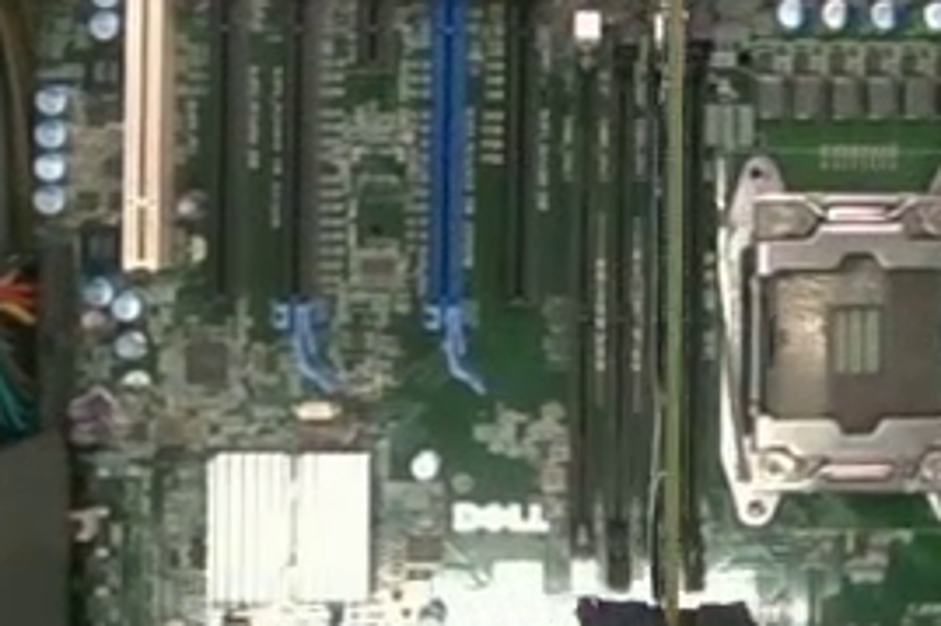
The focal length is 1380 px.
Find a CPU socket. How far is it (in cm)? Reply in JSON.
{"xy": [858, 295], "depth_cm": 38.9}
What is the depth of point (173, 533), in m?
0.39
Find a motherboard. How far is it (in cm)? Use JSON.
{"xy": [631, 204], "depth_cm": 39.0}
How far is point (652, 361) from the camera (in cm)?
38.8
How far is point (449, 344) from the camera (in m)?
0.37
